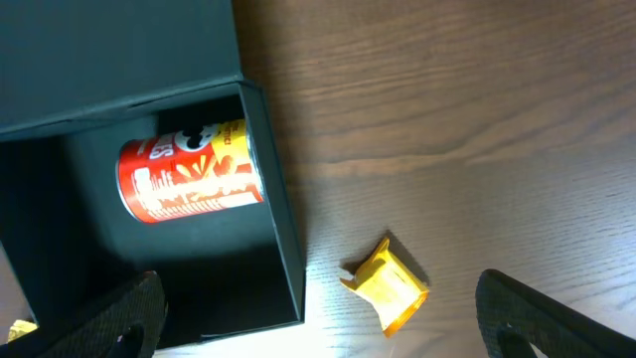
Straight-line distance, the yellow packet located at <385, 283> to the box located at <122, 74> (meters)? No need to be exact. 0.27 meters
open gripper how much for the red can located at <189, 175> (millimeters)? 62 millimeters
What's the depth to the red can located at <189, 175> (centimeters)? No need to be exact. 23 centimeters
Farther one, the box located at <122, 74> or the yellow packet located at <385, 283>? The yellow packet
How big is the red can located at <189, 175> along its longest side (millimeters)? 97 millimeters
